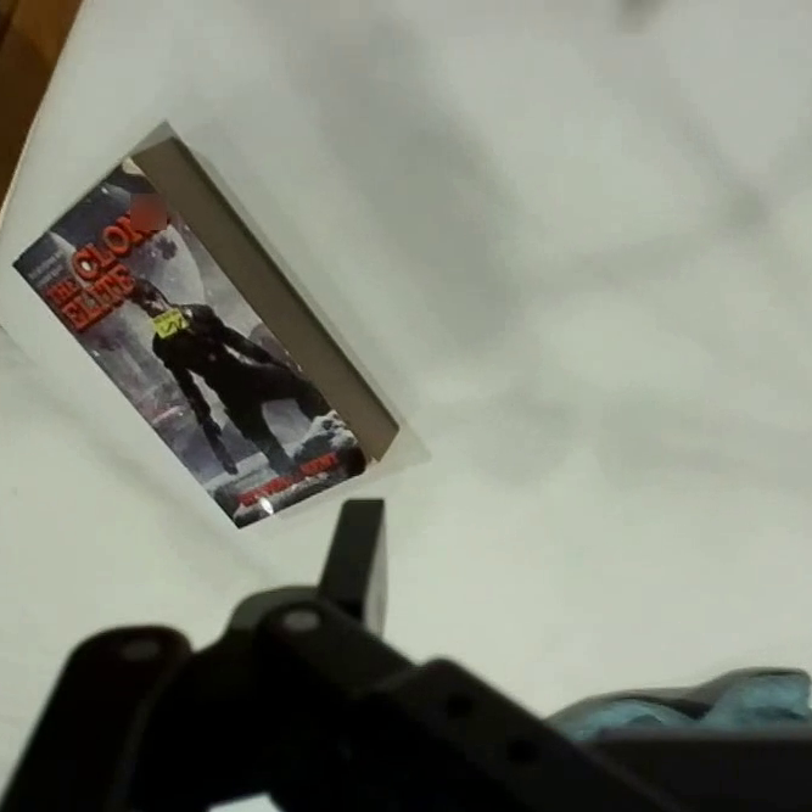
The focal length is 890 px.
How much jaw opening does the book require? About 10.2 centimetres across.
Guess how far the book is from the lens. Somewhere near 39.7 centimetres.
